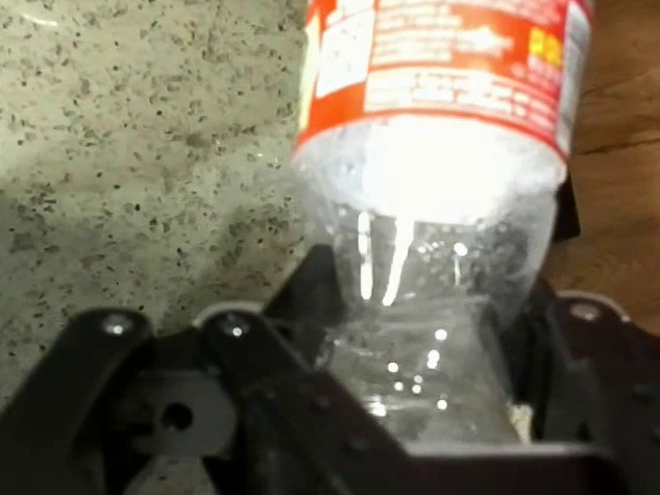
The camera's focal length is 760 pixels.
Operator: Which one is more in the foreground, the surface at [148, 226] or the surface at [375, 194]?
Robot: surface at [375, 194]
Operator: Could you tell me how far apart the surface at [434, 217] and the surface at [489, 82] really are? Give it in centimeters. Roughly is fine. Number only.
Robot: 3
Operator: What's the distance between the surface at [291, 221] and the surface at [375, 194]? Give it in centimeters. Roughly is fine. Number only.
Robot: 19
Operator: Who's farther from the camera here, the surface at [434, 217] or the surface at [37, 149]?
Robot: surface at [37, 149]
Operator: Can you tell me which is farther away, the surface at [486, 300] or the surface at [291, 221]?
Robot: surface at [291, 221]
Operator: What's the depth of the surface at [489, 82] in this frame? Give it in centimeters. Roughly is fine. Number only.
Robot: 14
